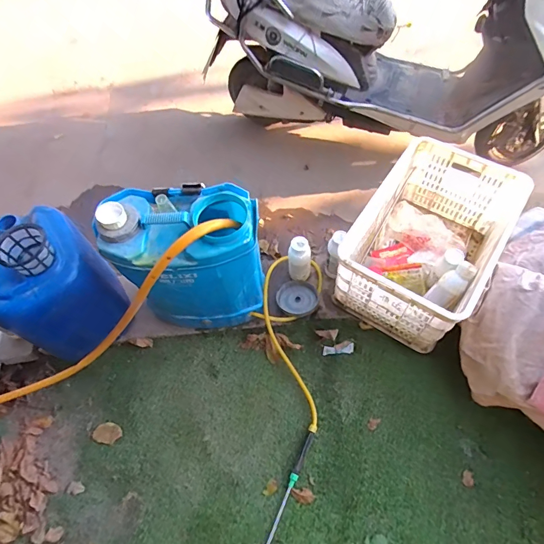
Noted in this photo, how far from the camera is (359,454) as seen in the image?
1.091 metres

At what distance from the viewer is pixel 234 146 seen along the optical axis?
2.252 meters

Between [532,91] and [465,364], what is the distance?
1.246 m

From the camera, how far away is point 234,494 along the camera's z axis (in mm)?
1070

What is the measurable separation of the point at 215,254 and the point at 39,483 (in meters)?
0.950

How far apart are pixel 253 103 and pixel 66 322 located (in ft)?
5.242

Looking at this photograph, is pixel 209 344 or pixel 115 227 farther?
pixel 209 344

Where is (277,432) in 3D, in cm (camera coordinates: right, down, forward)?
(1.5, 47.6, 114.0)

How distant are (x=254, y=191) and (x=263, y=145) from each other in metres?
0.310

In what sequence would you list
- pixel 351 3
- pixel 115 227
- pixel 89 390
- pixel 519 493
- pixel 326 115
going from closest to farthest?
pixel 115 227 < pixel 519 493 < pixel 89 390 < pixel 351 3 < pixel 326 115

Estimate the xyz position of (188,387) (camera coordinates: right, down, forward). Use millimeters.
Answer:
(-260, 361, 1206)

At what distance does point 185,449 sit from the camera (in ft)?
3.701

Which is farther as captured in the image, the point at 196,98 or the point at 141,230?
the point at 196,98

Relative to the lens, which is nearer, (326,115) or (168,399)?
(168,399)

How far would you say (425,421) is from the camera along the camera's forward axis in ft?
3.620

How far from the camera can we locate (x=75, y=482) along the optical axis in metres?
1.159

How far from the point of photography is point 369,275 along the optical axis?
103.4cm

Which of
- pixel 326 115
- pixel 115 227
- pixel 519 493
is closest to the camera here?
pixel 115 227

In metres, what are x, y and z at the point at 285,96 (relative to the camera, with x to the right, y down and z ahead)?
(0.068, -0.908, 1.991)

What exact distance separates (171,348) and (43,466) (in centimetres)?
52.8

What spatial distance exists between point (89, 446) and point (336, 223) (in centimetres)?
143.7

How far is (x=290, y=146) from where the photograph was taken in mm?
2243

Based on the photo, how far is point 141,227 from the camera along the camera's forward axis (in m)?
0.900
